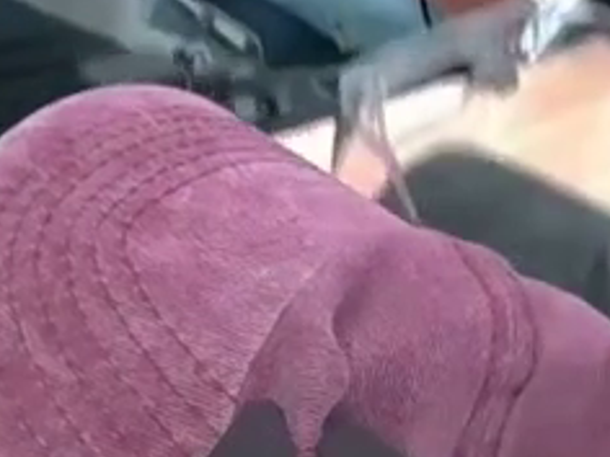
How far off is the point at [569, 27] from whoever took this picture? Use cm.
62.5 cm.

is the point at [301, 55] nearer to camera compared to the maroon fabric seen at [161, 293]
Nope.

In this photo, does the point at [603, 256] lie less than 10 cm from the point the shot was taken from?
Nope.

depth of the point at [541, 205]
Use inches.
12.3 in.

